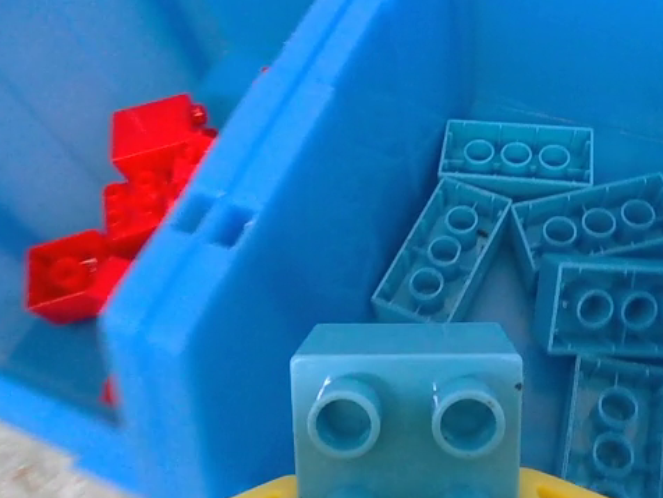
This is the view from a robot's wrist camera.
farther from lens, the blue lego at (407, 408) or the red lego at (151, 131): the red lego
